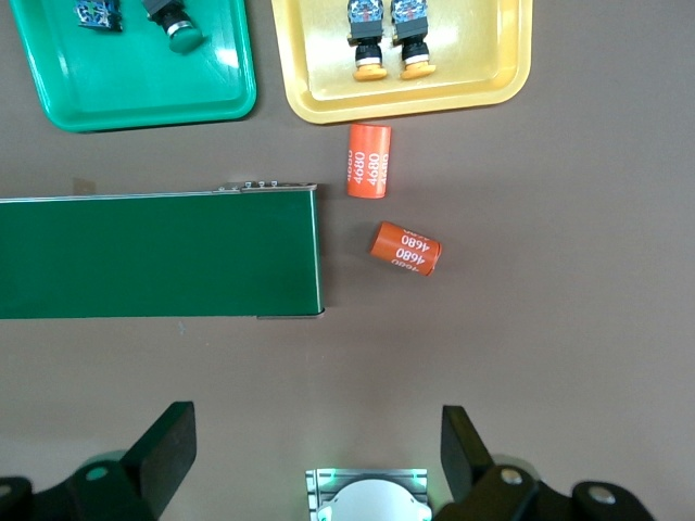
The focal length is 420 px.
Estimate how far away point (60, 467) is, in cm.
71.0
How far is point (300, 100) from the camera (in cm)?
46.7
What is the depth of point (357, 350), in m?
0.604
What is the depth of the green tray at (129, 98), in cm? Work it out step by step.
Physical size ≈ 25.4 cm
Edges: (29, 66), (253, 66)
Size in the image = 253 - 29 = 224 px
Depth = focal length × physical size / size in the image = 420 × 25.4 / 224 = 47.6 cm
